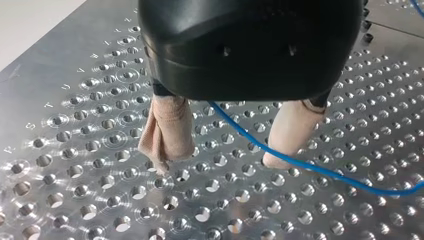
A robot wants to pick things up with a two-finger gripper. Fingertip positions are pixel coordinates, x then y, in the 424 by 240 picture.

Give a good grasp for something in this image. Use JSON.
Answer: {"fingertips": [[180, 129], [274, 132]]}

